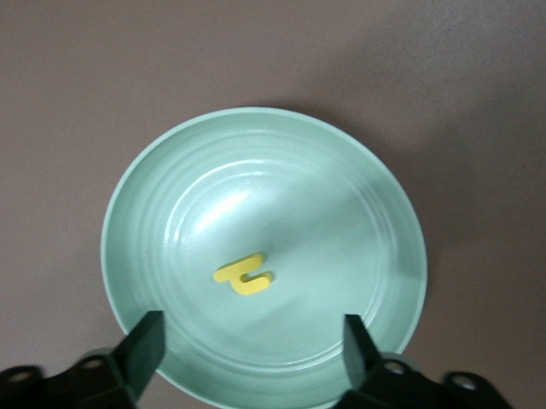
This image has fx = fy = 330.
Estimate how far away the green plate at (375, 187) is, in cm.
20.1
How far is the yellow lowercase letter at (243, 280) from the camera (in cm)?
21.7
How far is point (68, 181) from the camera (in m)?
0.232
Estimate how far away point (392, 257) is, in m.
0.202
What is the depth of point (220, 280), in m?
0.220
